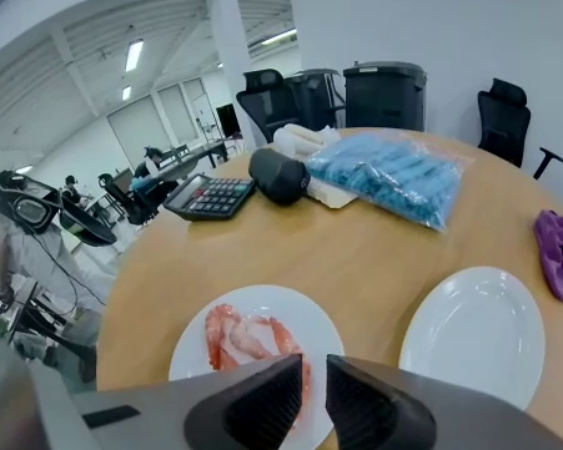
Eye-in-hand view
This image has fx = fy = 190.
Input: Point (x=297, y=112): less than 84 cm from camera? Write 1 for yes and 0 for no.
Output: 0
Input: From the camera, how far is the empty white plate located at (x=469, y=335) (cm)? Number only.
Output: 8.9
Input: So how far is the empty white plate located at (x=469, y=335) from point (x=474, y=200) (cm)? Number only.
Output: 24.9
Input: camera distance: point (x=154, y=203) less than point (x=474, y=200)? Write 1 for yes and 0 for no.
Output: 0
